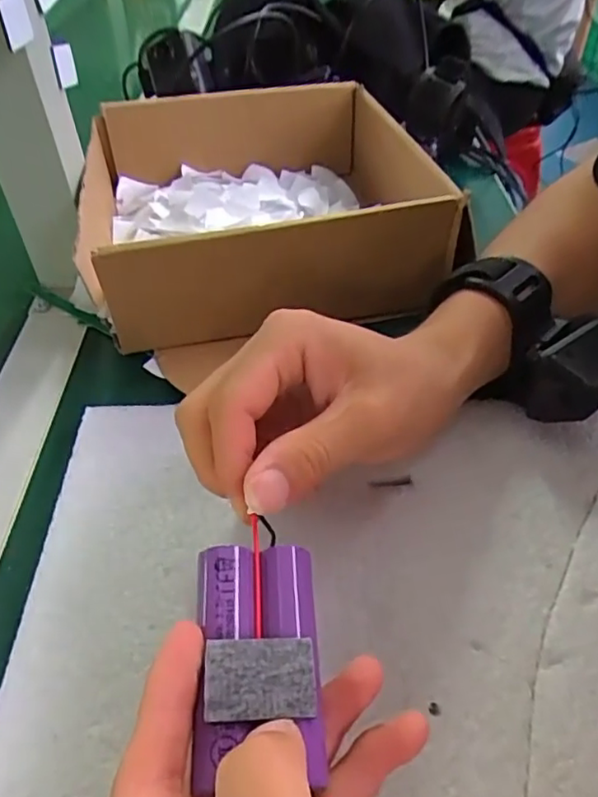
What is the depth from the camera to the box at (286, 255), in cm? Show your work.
Edge pixels: (77, 231), (465, 198)
Actual span across the line of sight ≈ 26.4 cm
Apparent span = √((465 − 77)² + (231 − 198)²) = 389 px
Focal length ≈ 590 px
Depth = focal length × actual span ÷ apparent span = 590 × 26.4 ÷ 389 = 40.0 cm
